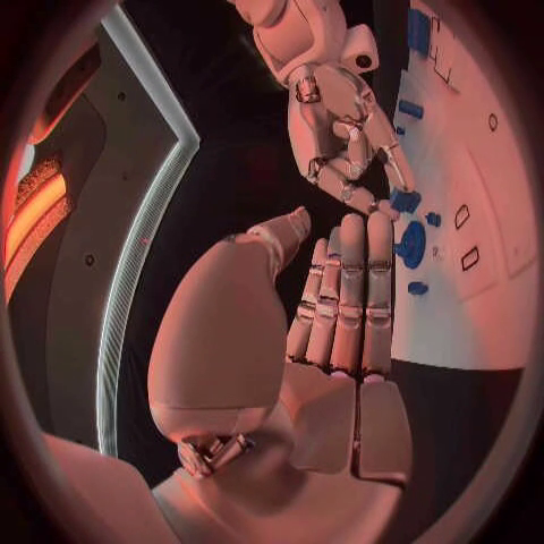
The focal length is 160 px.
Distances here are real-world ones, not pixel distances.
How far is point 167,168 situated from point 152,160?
15.5 centimetres

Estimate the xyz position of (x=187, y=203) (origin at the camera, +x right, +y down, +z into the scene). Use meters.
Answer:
(-0.686, -0.433, 1.042)

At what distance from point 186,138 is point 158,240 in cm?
89.6

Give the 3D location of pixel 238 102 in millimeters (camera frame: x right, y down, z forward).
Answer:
(-315, -1176, 990)

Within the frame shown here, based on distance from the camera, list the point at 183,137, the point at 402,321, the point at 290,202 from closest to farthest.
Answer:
the point at 402,321 < the point at 290,202 < the point at 183,137

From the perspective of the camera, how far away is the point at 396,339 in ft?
0.68

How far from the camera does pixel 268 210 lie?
827mm

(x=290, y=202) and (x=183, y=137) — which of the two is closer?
(x=290, y=202)

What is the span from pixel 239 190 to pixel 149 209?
827mm

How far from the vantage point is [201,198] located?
3.313 ft

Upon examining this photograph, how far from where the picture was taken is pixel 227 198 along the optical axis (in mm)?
933

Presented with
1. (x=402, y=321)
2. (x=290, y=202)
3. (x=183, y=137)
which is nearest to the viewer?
(x=402, y=321)

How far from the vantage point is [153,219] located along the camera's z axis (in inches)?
40.23

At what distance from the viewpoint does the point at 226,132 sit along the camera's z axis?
3.976ft

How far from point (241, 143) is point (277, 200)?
644 millimetres

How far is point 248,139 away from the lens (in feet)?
3.50

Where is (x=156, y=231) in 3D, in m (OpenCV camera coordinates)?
(-1.007, -0.277, 1.061)

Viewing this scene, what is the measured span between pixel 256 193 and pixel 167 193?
0.90 m

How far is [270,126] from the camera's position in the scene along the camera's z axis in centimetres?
104.6

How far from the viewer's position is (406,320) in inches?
7.62

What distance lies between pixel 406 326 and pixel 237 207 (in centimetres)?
91.4

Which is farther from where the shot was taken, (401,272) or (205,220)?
(205,220)
